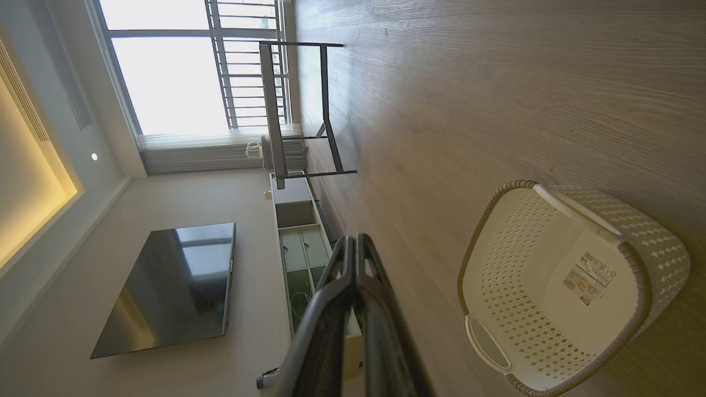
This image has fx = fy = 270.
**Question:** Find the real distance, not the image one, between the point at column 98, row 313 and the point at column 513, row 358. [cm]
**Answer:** 242.6 cm

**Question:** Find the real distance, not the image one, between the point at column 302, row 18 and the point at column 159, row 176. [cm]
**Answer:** 249.7 cm

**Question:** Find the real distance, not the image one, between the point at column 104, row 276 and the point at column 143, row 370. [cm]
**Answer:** 97.2 cm

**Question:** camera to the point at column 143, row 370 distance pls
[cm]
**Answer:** 148.9 cm

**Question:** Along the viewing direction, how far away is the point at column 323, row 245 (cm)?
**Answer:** 196.8 cm

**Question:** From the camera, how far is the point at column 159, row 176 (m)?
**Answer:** 3.308 m

